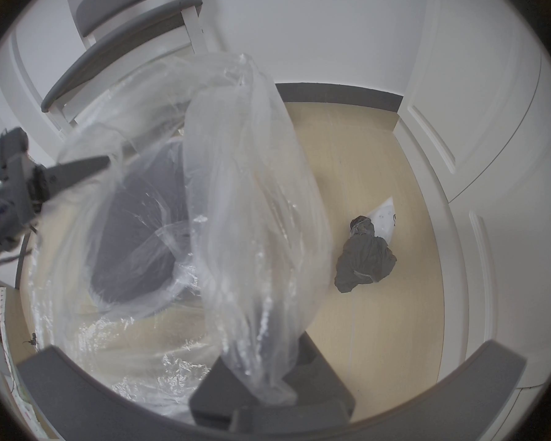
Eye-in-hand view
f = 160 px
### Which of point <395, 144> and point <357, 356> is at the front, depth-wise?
point <357, 356>

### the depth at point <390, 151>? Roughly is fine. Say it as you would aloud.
forty-seven centimetres

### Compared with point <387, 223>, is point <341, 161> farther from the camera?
yep

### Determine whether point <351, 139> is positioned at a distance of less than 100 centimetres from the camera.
yep

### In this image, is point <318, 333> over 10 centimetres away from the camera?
yep

